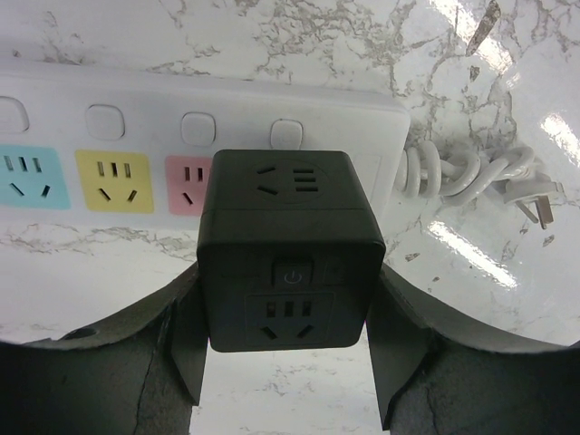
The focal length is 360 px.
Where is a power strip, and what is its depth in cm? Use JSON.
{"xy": [105, 147], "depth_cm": 16.7}
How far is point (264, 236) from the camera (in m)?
0.105
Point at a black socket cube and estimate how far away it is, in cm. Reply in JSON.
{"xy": [291, 248], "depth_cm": 10.5}
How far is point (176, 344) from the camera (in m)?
0.092
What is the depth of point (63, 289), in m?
0.249
